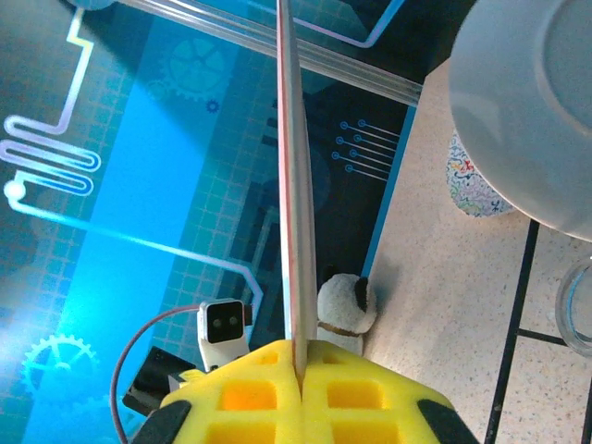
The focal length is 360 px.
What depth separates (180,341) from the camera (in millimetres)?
783

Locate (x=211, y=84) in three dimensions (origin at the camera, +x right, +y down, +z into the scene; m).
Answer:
(-0.190, -0.312, 0.799)

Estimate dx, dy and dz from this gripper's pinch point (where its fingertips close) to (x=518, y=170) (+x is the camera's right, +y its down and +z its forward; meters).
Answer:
(0.122, -0.065, 0.108)

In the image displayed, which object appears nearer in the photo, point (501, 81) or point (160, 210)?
point (501, 81)

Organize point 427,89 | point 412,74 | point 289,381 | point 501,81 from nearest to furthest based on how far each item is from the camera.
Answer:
point 289,381
point 501,81
point 427,89
point 412,74

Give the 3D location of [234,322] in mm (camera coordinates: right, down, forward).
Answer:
(-67, 103, 385)

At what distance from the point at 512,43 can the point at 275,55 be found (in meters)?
0.692

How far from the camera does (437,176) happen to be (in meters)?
0.596

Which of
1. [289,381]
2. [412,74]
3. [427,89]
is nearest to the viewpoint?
[289,381]

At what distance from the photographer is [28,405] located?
0.752 meters

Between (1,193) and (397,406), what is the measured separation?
3.046 ft

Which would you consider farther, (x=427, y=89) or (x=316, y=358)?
(x=427, y=89)

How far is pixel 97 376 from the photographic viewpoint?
0.770 metres

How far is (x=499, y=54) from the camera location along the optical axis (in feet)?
0.685

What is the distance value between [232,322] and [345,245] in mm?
496

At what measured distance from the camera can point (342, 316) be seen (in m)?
0.636

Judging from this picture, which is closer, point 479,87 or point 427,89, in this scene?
point 479,87

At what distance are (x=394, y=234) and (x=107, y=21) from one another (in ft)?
2.462

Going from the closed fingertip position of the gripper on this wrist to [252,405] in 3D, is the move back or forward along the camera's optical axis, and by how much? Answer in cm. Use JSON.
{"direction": "back", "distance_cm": 2.1}

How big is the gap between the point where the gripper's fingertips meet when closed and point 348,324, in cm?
56.8

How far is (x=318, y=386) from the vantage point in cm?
6.8

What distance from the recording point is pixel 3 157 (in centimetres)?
73.9

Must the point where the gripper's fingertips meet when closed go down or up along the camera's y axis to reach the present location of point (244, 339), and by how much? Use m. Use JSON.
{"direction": "down", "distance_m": 0.087}

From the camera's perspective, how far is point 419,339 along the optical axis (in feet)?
1.663

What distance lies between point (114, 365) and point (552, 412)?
0.787 metres

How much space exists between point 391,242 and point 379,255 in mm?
49

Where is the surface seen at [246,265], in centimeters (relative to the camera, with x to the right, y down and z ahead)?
(-11.4, 8.8, 81.2)
